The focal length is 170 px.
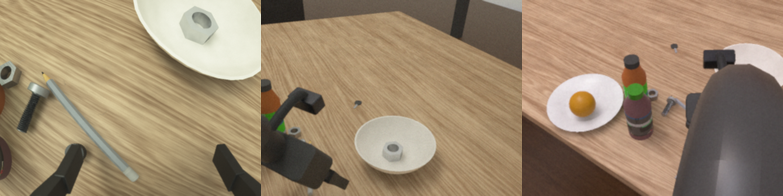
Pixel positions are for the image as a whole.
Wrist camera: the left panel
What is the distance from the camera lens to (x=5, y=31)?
0.182m

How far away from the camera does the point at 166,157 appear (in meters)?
0.157

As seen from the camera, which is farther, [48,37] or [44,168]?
[48,37]

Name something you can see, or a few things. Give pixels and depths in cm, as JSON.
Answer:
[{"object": "bowl", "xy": [223, 49], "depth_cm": 18.6}, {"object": "pencil", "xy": [90, 130], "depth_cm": 15.2}, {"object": "nut", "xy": [200, 20], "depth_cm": 18.5}, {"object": "bolt", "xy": [31, 105], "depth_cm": 14.8}]

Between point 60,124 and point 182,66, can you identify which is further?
point 182,66

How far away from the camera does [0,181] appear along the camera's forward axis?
0.453 feet

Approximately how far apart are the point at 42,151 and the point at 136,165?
0.093 m

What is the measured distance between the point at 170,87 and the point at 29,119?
0.471ft

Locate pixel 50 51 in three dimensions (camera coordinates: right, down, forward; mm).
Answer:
(-91, -53, 177)

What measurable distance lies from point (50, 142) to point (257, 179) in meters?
0.238

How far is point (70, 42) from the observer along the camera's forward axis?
0.181m

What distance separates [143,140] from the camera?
0.526ft

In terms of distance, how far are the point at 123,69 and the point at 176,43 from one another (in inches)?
2.65

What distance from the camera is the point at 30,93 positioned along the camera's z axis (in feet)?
0.540

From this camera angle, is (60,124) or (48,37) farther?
(48,37)

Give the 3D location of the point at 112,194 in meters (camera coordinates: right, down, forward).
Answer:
(-0.017, 0.091, 0.146)

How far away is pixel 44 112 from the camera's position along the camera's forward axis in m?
0.161

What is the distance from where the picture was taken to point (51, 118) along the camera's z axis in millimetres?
160
